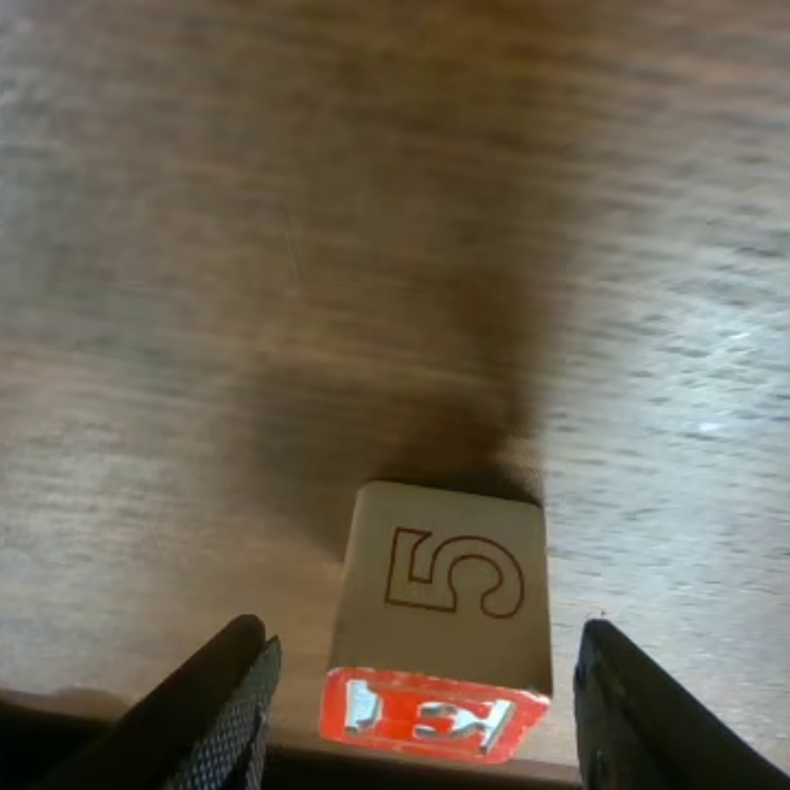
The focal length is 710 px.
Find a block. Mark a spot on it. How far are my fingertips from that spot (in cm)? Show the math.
Where the fingertips would meet: pixel (417, 654), depth: about 9.5 cm
Block: pixel (437, 690), depth: about 9.4 cm
Forward = object depth - fingertip depth = 9.4 - 9.5 = -0.1 cm
Right of the fingertips: about 0.3 cm
Down from the fingertips: about 0.5 cm
Total distance = sqrt(forward^2 + right^2 + down^2) = sqrt((-0.1)^2 + 0.3^2 + 0.5^2) = 0.6 cm
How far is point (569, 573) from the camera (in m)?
0.127
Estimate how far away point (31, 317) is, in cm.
9.3
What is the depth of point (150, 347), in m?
0.095
